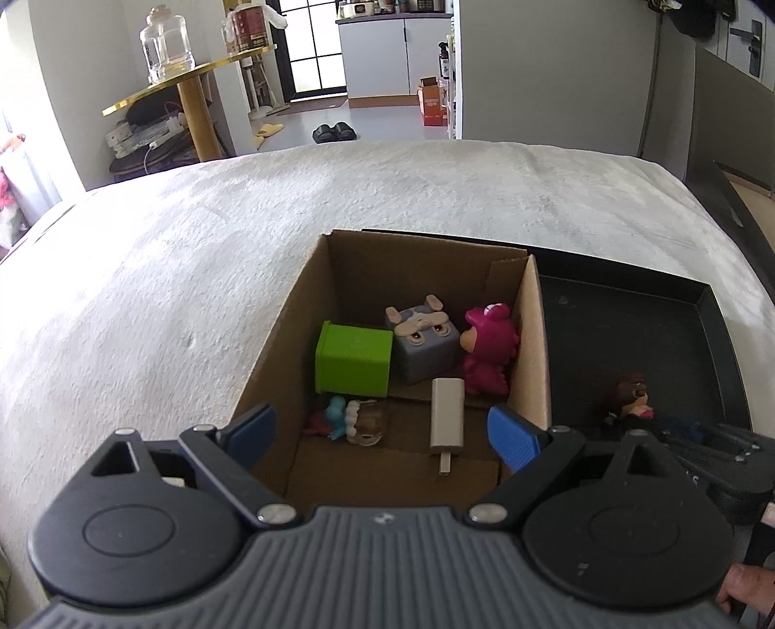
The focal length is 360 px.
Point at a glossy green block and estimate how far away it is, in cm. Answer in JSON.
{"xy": [354, 358], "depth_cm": 23.1}
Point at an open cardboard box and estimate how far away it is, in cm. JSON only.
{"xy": [533, 339], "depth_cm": 19.6}
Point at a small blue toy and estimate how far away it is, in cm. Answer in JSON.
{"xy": [334, 416], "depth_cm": 23.5}
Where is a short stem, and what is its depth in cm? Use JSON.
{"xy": [445, 463], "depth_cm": 21.2}
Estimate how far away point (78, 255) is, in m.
0.536
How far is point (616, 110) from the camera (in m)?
1.186
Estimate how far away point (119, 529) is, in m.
0.044
